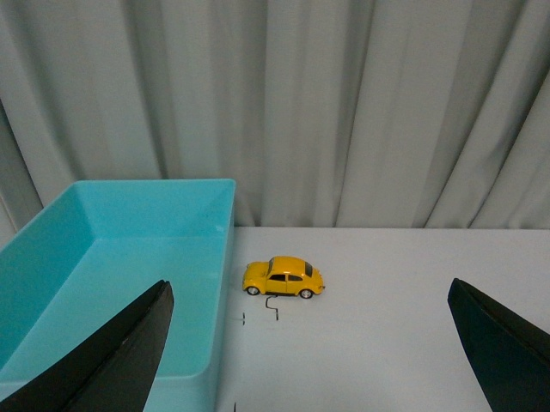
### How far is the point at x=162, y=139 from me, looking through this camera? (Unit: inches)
20.1 inches

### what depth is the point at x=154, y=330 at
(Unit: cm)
8.7 centimetres

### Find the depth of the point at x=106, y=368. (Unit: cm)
6.8 centimetres

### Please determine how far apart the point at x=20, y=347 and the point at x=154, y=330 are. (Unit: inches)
15.9 inches

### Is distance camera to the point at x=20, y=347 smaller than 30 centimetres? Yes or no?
No

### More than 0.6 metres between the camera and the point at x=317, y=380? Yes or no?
No

